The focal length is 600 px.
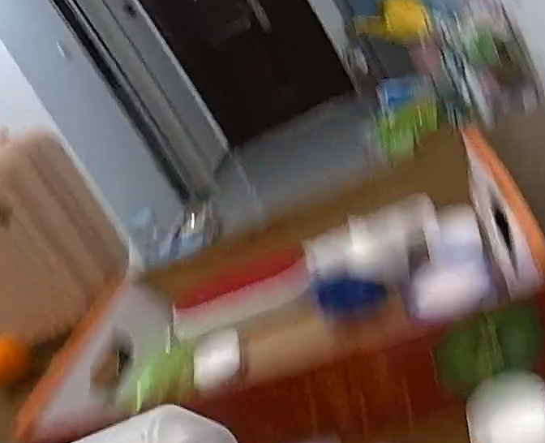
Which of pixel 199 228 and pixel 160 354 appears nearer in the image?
pixel 160 354

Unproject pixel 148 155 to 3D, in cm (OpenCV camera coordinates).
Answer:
(-75.8, -42.1, 371.1)

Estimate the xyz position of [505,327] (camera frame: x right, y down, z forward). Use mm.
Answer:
(107, 43, 256)

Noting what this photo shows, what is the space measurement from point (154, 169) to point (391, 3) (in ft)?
5.995

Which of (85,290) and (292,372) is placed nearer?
(292,372)

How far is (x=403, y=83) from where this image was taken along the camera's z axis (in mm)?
2995

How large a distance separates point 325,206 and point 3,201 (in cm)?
35.1

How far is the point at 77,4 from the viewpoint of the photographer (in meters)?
3.811

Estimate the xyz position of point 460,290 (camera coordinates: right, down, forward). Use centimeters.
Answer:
(12.5, 4.1, 38.5)

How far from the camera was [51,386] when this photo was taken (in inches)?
15.23

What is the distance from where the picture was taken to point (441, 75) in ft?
8.082

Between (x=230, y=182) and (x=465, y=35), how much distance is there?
2.597 m

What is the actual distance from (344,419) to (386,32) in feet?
8.665

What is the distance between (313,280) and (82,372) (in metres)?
0.189

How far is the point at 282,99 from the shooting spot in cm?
489.4

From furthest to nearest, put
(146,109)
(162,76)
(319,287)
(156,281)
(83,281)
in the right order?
(162,76) → (146,109) → (83,281) → (156,281) → (319,287)

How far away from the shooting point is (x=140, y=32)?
14.910ft

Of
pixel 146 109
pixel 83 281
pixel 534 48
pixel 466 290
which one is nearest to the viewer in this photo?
pixel 466 290

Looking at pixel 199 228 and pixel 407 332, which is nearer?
pixel 407 332

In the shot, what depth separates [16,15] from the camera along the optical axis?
2.897 meters

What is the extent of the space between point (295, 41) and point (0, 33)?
2.563 m

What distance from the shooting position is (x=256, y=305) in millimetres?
469

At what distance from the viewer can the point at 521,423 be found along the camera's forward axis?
243 millimetres
